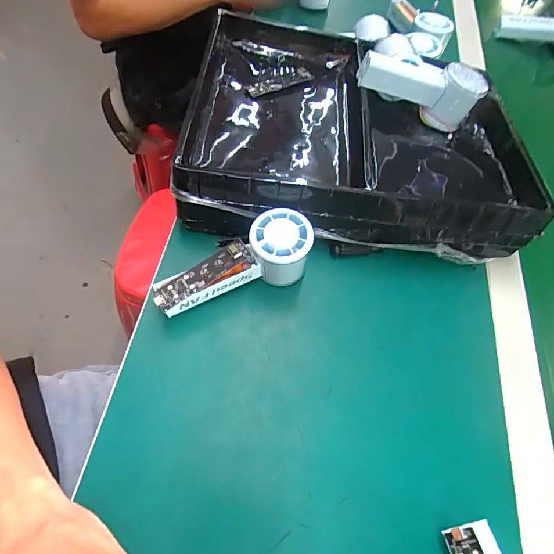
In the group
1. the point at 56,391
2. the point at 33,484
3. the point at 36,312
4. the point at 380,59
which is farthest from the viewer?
the point at 36,312

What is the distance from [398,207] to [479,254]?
13.0 centimetres

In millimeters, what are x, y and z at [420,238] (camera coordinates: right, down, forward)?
(149, -39, 392)

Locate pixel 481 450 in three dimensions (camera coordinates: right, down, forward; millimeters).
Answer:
(179, 152, 332)

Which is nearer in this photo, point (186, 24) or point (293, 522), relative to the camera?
point (293, 522)

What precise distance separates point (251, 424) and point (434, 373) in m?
0.18

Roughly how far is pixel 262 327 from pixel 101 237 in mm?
1093

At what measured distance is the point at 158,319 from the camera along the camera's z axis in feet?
1.14

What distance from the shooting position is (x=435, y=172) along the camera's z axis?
1.397ft

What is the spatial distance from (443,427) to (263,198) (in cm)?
26.7

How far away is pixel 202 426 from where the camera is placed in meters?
0.32

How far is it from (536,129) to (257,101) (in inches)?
24.65

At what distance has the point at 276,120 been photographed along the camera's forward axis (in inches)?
17.50

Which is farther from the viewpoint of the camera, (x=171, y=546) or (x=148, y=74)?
(x=148, y=74)

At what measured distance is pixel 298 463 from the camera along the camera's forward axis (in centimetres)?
32.3

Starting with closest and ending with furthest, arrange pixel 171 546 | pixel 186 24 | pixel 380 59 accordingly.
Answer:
1. pixel 171 546
2. pixel 380 59
3. pixel 186 24

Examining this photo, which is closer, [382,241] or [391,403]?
[391,403]

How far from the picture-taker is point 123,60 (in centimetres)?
75.6

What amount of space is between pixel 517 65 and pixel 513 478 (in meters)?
0.73

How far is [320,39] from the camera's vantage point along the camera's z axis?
1.652 feet

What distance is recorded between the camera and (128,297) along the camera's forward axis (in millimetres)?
695

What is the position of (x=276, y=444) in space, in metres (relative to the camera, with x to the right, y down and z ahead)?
(0.000, 0.144, 0.325)

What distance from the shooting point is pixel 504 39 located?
0.67m
